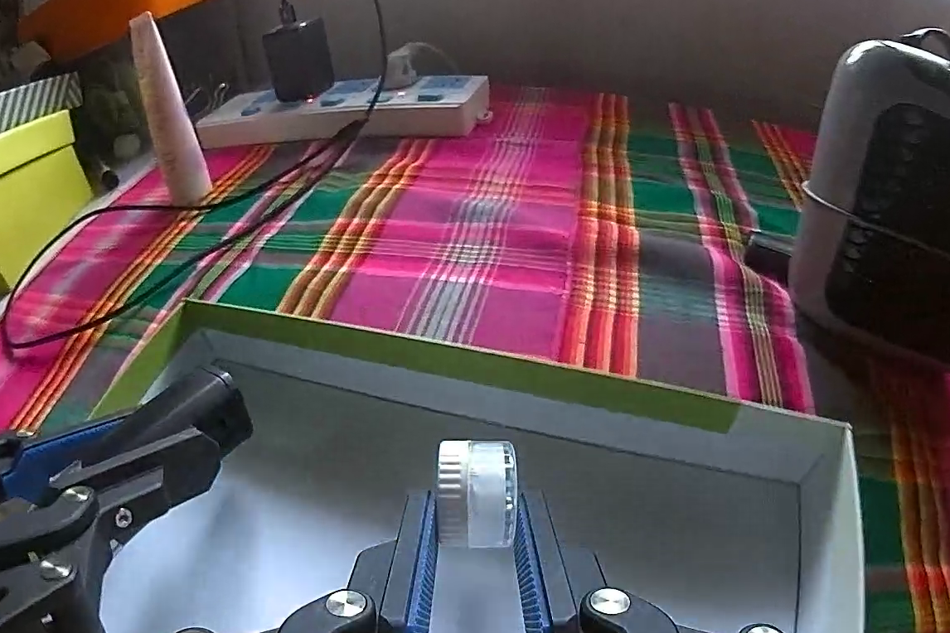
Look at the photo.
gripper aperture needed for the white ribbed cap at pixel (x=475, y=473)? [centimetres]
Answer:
approx. 1.8 centimetres
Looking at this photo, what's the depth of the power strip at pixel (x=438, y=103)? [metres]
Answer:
approx. 0.322 metres
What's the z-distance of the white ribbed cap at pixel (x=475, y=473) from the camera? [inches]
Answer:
approx. 4.5 inches
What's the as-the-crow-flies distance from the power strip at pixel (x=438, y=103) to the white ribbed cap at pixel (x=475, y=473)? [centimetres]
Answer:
approx. 29.9 centimetres
